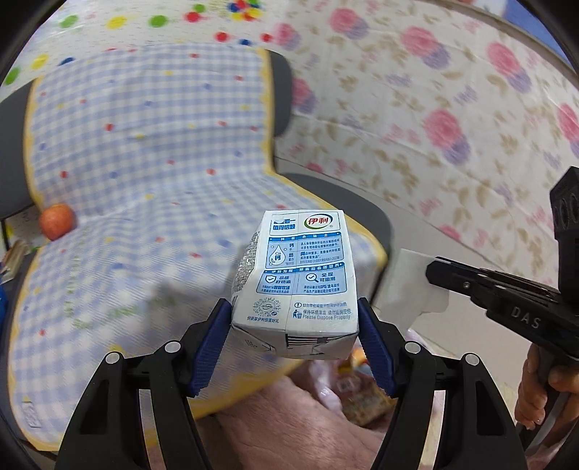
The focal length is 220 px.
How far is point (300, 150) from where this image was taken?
76.3 cm

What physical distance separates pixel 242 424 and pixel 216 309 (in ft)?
0.78

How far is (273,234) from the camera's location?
0.16 metres

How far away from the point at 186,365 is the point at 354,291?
9.1cm

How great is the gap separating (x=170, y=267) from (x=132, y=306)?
6.5 cm

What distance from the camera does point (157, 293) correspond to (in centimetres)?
19.1

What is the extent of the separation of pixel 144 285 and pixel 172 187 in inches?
12.08

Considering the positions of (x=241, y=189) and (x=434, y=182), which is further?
(x=434, y=182)

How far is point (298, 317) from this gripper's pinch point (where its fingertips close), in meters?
0.02

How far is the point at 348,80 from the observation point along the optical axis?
1.750 feet

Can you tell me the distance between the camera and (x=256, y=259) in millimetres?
149

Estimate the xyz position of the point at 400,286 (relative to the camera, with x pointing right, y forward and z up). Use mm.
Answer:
(92, 170, -34)

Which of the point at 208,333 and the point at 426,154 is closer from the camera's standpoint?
the point at 208,333

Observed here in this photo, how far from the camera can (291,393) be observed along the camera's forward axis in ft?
0.87

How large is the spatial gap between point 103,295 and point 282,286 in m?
0.20

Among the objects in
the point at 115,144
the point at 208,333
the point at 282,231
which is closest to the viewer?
the point at 208,333

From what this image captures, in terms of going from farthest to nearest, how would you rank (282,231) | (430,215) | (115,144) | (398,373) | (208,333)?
(430,215) → (115,144) → (282,231) → (208,333) → (398,373)

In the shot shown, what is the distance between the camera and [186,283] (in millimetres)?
205

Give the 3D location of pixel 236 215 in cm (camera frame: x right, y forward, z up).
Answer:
(-8.7, 34.6, 4.8)

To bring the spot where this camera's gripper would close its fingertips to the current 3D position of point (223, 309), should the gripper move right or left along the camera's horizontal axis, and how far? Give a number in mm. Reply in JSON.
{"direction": "left", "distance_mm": 34}

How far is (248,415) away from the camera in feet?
0.74

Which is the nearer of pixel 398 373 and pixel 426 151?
pixel 398 373

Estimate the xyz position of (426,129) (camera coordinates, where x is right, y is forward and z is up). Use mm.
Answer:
(368, 464, 317)

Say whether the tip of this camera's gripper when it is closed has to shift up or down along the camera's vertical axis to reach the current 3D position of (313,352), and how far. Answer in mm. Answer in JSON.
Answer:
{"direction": "down", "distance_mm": 26}

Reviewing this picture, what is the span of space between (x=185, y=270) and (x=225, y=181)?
0.31m

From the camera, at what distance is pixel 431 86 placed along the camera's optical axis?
15.51 inches

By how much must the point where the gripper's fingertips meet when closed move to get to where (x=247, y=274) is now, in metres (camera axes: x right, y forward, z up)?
(-0.027, 0.008, 0.017)
